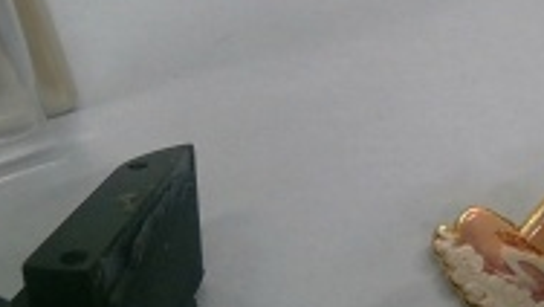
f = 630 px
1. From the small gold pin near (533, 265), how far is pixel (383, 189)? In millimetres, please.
31 millimetres
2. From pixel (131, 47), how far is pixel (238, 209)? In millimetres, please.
44 millimetres
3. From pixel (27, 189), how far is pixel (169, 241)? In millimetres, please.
47 millimetres
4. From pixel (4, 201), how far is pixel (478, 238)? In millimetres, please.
83 millimetres
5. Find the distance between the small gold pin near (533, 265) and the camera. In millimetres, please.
103 millimetres
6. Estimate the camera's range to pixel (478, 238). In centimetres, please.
10.6 centimetres
